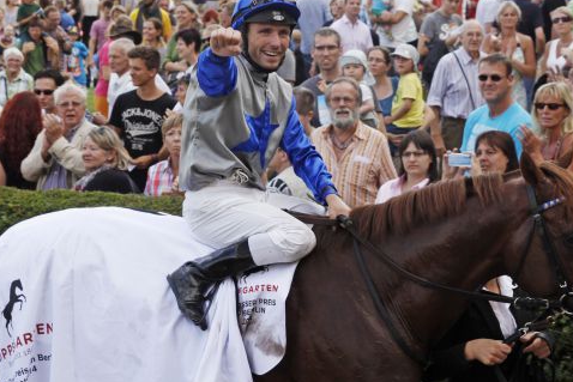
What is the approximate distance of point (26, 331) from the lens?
14.8ft

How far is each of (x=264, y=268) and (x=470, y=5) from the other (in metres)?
13.7

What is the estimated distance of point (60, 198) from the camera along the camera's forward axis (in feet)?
21.0

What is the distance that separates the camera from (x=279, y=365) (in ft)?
14.0

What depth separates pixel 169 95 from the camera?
880 centimetres

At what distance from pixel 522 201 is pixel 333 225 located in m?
0.88

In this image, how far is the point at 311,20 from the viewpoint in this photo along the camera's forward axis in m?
15.7

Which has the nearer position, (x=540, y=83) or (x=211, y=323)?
(x=211, y=323)

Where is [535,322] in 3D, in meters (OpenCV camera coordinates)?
(1.03, 0.55, 4.06)

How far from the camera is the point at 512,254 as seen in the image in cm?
399

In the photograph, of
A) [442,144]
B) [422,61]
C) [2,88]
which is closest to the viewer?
[442,144]

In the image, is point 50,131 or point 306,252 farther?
point 50,131

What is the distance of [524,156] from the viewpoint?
3.90 metres

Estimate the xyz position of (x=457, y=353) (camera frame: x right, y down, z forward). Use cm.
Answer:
(73, 70, 421)

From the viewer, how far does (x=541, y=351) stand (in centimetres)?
425

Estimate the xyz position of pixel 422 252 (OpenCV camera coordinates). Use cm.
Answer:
(58, 26, 417)

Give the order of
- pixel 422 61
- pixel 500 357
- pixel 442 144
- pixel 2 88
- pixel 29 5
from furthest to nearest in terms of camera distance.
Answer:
pixel 29 5, pixel 422 61, pixel 2 88, pixel 442 144, pixel 500 357

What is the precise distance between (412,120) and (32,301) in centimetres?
623

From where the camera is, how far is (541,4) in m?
15.2

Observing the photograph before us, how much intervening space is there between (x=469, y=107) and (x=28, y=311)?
601cm

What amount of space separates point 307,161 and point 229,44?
1075 mm

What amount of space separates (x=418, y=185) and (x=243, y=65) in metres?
2.44

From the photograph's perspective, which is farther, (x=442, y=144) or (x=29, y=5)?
(x=29, y=5)
